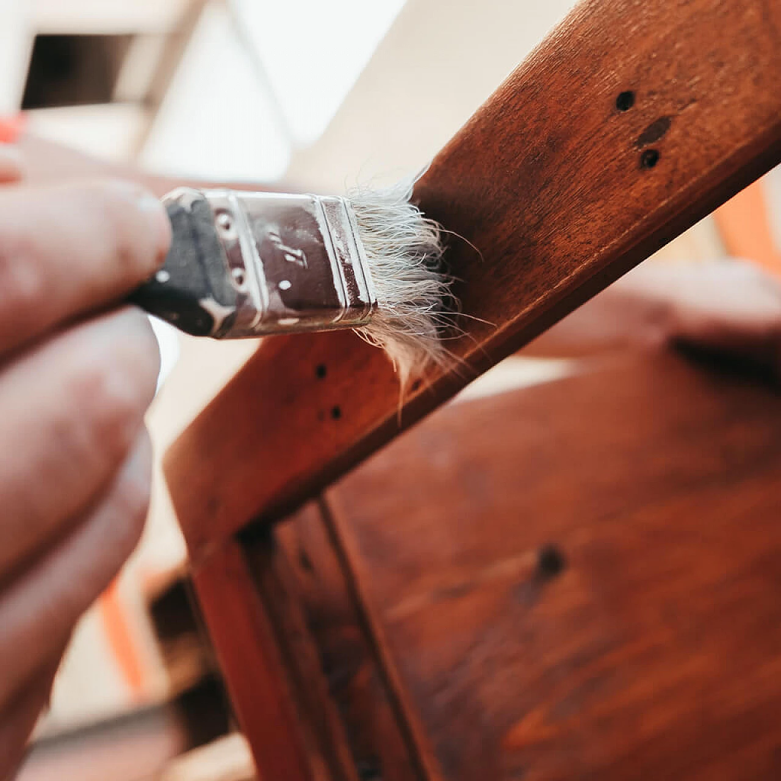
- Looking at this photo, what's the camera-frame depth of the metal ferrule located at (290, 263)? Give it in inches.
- 12 inches
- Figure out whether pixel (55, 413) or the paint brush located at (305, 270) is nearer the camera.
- pixel (55, 413)
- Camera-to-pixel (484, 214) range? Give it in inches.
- 12 inches
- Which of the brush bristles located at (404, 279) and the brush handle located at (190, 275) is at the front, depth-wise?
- the brush handle
